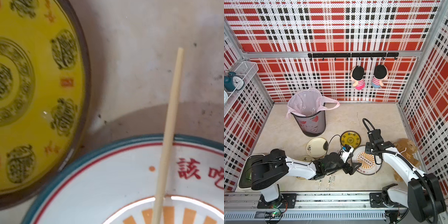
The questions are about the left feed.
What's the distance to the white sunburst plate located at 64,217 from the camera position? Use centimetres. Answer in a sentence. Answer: From the lens, the white sunburst plate located at 64,217 is about 17.7 centimetres away.
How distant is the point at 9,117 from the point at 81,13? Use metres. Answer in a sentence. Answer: From the point at 81,13 to the point at 9,117 it is 0.083 metres.
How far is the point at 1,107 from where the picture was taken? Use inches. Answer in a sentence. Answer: The point at 1,107 sits 8.2 inches from the camera.
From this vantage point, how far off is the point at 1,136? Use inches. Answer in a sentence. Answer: Relative to the camera, the point at 1,136 sits at a depth of 8.2 inches.
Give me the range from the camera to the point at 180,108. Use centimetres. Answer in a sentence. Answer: The estimated depth of the point at 180,108 from the camera is 15.9 centimetres.
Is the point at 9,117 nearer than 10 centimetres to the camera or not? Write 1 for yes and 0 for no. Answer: 0
